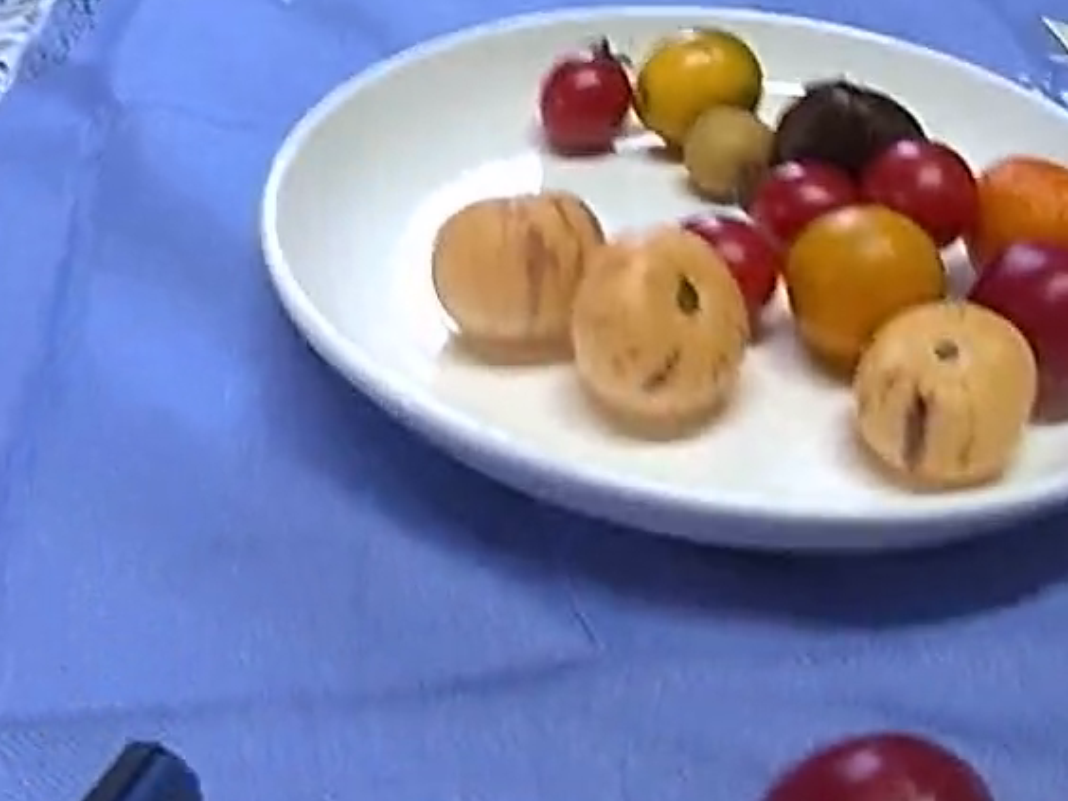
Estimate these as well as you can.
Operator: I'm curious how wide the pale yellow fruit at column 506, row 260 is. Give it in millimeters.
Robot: Something like 35 mm.
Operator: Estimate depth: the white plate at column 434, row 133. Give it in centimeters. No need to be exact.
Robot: Somewhere near 35 cm.
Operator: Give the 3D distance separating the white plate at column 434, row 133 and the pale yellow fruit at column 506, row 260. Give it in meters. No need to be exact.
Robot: Estimated: 0.11 m.
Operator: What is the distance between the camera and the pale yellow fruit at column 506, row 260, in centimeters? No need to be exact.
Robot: 26 cm, roughly.
